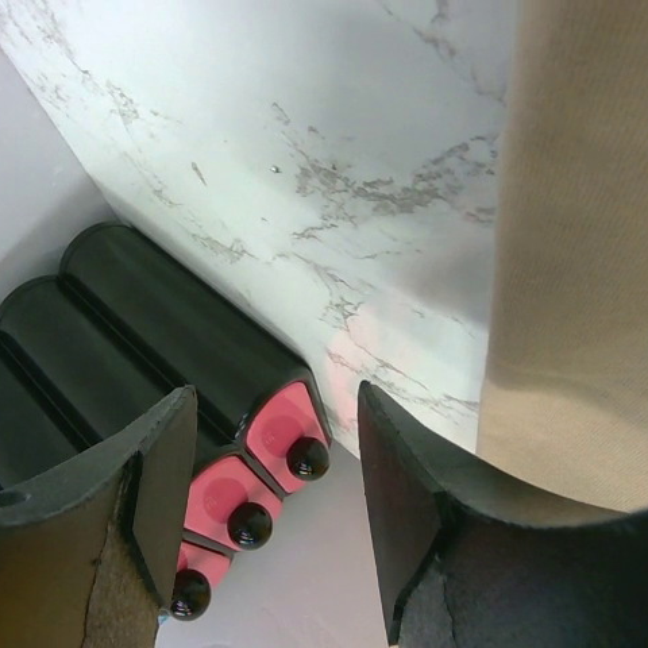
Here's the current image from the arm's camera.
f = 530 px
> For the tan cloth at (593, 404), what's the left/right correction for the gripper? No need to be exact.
8 centimeters right
